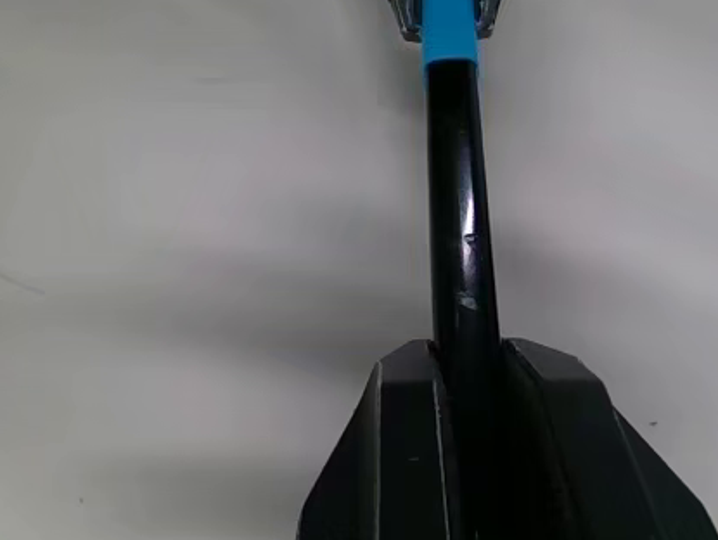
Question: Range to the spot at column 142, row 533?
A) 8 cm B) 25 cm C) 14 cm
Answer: C

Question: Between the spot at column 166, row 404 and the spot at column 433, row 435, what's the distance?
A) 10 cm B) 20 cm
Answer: A

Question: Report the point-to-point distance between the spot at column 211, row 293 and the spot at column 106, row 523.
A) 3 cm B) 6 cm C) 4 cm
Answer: B

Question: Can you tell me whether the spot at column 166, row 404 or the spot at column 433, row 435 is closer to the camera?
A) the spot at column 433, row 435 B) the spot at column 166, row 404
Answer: A

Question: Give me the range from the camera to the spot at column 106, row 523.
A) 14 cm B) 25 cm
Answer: A

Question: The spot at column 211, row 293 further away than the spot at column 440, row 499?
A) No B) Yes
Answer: B

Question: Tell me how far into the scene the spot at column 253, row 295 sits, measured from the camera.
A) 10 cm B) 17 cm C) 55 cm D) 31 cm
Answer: B

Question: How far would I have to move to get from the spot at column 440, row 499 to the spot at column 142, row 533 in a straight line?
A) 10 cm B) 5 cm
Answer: A

